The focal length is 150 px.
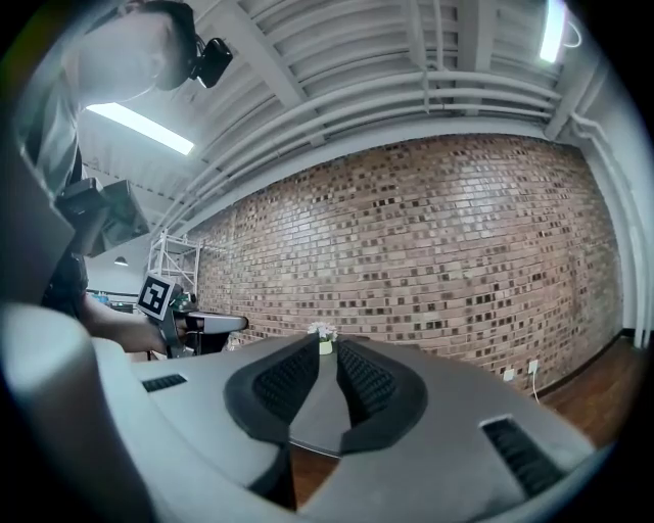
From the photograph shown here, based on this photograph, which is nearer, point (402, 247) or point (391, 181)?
point (402, 247)

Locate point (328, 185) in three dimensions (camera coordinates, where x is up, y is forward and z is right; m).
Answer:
(0.646, 1.303, 0.006)

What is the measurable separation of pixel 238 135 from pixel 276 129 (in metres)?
0.570

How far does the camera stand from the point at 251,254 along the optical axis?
60.06 inches

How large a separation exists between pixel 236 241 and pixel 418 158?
80.01 inches

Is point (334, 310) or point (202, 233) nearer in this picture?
point (334, 310)

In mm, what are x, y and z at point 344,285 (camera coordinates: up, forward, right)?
(-204, 1102, 123)

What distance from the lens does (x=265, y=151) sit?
1350 mm

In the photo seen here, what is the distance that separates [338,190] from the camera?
125.5 centimetres

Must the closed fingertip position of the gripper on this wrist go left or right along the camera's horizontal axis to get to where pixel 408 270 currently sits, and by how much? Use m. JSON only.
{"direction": "right", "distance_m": 0.540}

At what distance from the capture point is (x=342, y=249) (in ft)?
3.788

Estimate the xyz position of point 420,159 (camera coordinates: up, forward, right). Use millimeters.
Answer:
(797, 1021, 754)

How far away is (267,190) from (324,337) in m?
1.602

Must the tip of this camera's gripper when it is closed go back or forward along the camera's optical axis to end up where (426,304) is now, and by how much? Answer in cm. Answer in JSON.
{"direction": "forward", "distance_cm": 76.5}

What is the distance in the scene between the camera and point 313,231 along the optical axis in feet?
4.200

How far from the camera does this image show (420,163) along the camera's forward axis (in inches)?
40.04

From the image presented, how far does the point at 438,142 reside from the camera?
971 mm

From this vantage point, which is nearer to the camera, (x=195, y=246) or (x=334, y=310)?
(x=334, y=310)

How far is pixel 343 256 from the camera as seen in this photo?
1141mm

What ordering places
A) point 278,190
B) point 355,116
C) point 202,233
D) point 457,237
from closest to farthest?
point 457,237 < point 355,116 < point 278,190 < point 202,233

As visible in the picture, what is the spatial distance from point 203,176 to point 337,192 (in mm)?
1677

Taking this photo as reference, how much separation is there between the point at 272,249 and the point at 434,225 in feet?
4.488

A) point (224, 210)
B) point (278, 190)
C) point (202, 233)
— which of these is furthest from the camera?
point (202, 233)

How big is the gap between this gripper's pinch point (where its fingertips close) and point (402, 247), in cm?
103.0

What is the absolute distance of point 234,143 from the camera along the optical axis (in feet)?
4.848

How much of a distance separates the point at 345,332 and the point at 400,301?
17.19 inches

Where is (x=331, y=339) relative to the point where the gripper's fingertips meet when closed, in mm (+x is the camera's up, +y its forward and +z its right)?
(-479, 819, 31)
